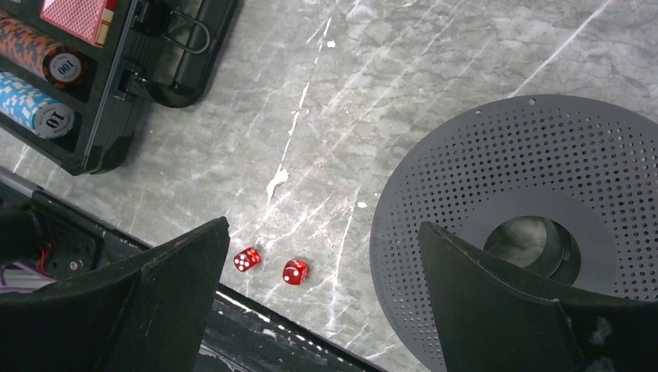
How far must the end effector move forward until its tips are level with the open briefcase @ (182, 81) (cm)?
Answer: About 19.1 cm.
Lateral offset, tool tip to the open briefcase @ (182, 81) (cm)?
Answer: 13.7 cm left.
